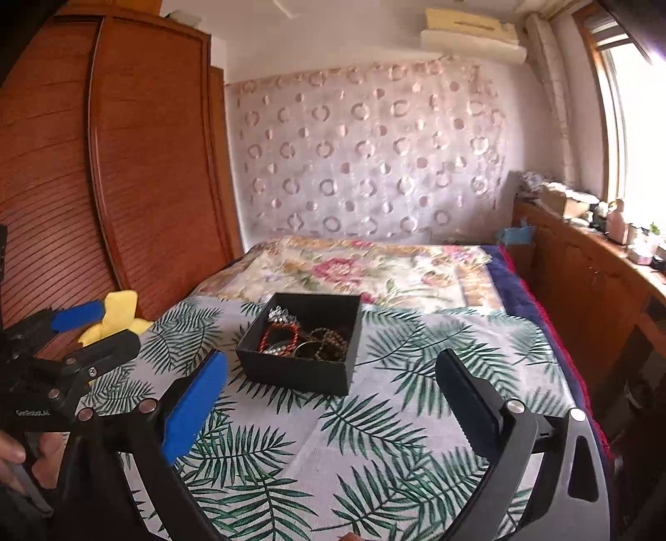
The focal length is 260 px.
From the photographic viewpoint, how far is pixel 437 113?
60.91 inches

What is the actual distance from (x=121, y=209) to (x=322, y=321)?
909mm

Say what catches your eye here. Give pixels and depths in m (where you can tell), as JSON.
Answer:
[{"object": "bracelets", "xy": [306, 339]}, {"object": "box", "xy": [300, 371], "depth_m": 0.244}]

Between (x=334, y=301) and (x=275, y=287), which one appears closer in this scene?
(x=334, y=301)

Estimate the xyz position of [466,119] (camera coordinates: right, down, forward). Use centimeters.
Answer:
(104.9, -125.4, 149.5)

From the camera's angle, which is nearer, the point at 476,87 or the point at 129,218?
the point at 129,218

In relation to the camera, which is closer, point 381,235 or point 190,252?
point 190,252

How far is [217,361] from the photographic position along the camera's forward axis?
99 millimetres

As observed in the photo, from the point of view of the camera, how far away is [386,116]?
65.48 inches

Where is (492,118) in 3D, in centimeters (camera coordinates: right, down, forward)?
(127.3, -128.5, 142.5)

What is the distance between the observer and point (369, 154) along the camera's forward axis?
184.1cm

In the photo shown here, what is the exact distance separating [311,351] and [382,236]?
6.385ft

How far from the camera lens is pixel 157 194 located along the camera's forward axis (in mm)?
875

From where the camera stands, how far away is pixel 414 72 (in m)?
1.427

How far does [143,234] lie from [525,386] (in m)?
1.199

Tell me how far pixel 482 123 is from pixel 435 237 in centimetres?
106.9

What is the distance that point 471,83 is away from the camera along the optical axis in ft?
4.393

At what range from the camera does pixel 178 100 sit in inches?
32.69
